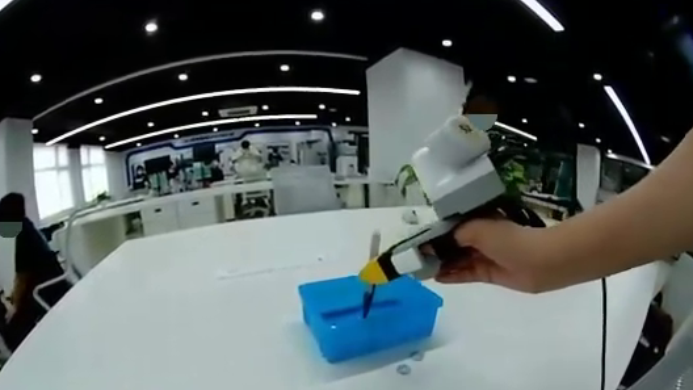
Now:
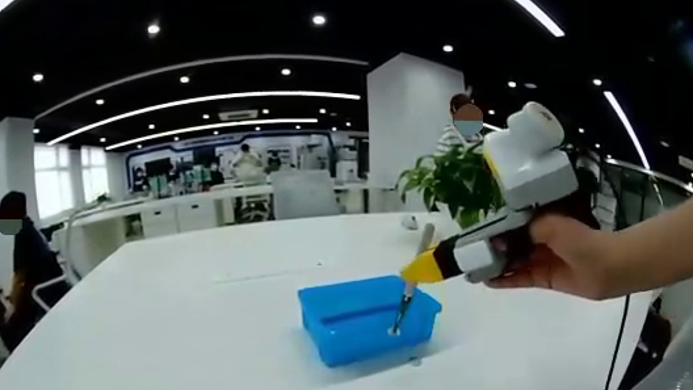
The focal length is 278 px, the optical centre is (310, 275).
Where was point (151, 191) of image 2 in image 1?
[151, 188]
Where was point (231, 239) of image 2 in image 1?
[231, 236]
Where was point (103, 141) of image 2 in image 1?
[102, 139]
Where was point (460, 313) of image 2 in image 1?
[460, 308]
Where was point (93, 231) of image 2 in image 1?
[93, 230]
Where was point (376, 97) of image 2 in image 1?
[375, 92]
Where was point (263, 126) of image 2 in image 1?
[262, 122]
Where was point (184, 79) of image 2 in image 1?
[182, 76]
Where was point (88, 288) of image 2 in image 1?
[88, 287]
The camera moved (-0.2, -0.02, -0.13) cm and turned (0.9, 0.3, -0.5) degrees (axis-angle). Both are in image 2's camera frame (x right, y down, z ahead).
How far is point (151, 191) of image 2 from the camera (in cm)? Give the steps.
In image 1: (151, 188)
Lens distortion: too large to triangulate
Estimated depth ≈ 436.0 cm
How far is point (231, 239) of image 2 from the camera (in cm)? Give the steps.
In image 1: (231, 236)
Lens distortion: small
With the camera's turn undone = (231, 236) rotated by (-0.9, -0.3, 0.5) degrees = (230, 240)
Parallax in x = 230 − 231 = -1 px, too small to triangulate
Estimated depth ≈ 88.8 cm
